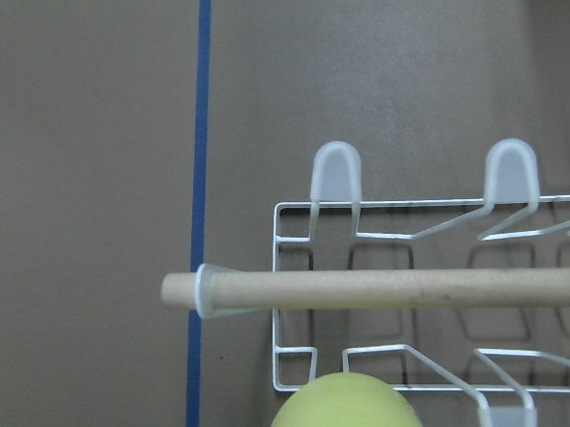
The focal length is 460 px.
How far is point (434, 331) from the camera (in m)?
0.323
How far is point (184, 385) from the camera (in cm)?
33.3
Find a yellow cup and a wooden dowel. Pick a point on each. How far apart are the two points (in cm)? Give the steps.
Yellow cup: pixel (347, 423), depth: about 15.1 cm
Wooden dowel: pixel (549, 286), depth: about 15.5 cm
Gap in the image plane: about 8.2 cm
Depth gap = 15.5 - 15.1 = 0.4 cm
Distance = sqrt(gap in the image plane^2 + depth gap^2) = sqrt(8.2^2 + 0.4^2) = 8.2 cm
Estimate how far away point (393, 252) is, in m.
0.333
